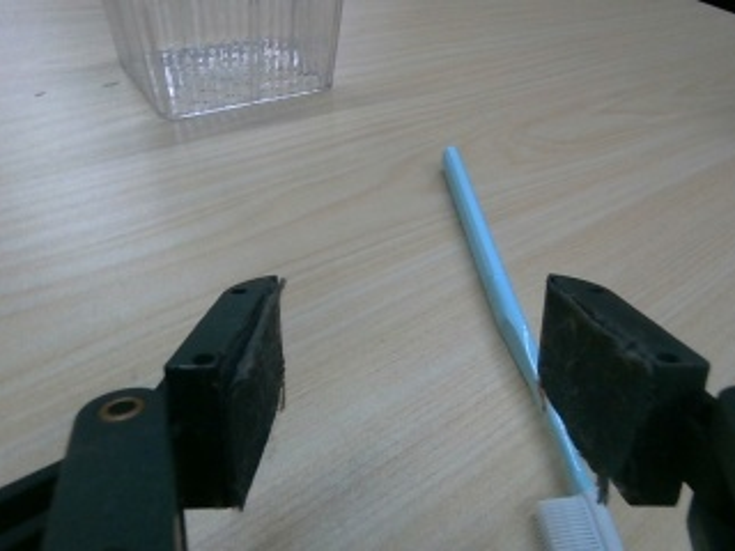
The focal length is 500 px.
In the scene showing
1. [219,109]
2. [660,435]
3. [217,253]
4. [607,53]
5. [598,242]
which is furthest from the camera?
[607,53]

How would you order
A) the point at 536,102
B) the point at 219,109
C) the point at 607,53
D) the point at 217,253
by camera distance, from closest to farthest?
the point at 217,253, the point at 219,109, the point at 536,102, the point at 607,53

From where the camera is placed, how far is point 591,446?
3.20 inches

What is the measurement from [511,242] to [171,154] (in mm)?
153

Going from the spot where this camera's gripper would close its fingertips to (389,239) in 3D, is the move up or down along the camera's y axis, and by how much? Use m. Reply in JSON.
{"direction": "up", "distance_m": 0.022}

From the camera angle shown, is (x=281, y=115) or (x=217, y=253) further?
(x=281, y=115)

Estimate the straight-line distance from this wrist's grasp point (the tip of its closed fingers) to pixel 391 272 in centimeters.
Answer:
7.4

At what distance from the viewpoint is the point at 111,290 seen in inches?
6.47

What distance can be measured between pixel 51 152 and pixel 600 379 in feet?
0.750

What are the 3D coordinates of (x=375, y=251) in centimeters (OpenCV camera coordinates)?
(0.3, -0.9, 19.4)

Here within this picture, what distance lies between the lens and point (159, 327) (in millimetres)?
156

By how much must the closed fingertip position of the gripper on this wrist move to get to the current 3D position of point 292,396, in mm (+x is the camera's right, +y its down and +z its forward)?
(-33, 28, 33)

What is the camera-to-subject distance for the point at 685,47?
0.429 m

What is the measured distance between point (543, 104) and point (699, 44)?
24.7 cm

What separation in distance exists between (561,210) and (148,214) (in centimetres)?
17.8

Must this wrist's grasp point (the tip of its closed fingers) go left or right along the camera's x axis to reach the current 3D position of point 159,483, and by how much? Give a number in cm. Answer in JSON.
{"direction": "left", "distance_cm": 3.3}

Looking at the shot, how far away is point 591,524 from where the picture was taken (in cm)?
12.4

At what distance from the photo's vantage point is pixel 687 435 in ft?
0.221

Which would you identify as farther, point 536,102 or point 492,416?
point 536,102

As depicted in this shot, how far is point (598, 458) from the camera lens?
7.9 centimetres

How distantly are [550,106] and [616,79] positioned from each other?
0.292 ft

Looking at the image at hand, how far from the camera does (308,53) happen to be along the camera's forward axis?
0.262m

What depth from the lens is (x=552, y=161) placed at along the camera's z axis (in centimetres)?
26.0

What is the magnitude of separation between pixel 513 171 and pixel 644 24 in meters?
0.338

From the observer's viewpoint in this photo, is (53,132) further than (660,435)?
Yes

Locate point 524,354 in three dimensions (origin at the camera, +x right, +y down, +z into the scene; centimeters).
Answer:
(5.1, 2.6, 16.2)

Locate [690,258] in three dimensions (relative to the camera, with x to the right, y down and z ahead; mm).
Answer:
(142, -8, 216)
